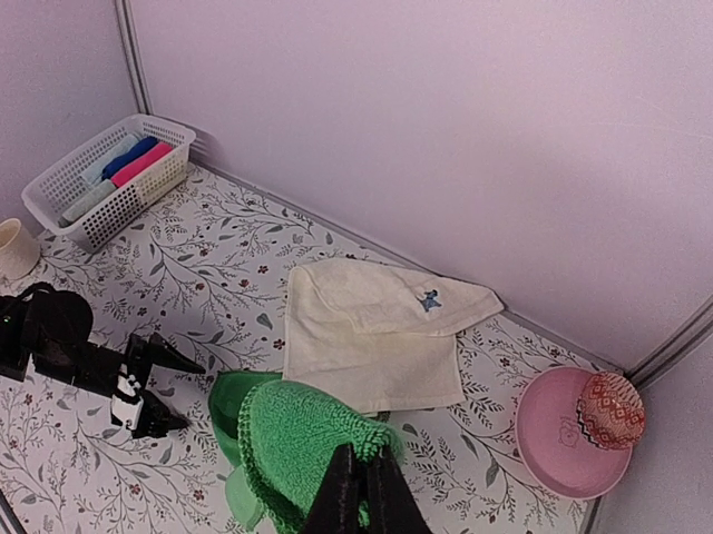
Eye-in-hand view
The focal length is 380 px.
Estimate how far from the lens the spot at [210, 468] is. Tell me briefly.
The camera is 39.7 cm from the spot at [210, 468].
Estimate how far from the lens the spot at [130, 124] is. Tell me briefly.
The camera is 75.2 cm from the spot at [130, 124].
Estimate how far from the lens the green towel at [295, 445] is. Tell me briefly.
The camera is 10.3 cm from the green towel at [295, 445].
Estimate how far from the lens the spot at [75, 474] is. Tell me briefly.
The camera is 35.5 cm from the spot at [75, 474].
Estimate how far from the lens the spot at [274, 298] is. Tell me briefly.
The camera is 57.1 cm from the spot at [274, 298].
Estimate how far from the lens the spot at [95, 16] is. Tell me briefly.
The camera is 55.9 cm from the spot at [95, 16].
Let me check the distance from the spot at [75, 474] to the green towel at [295, 445]. Tell me briefly.
49.6 cm
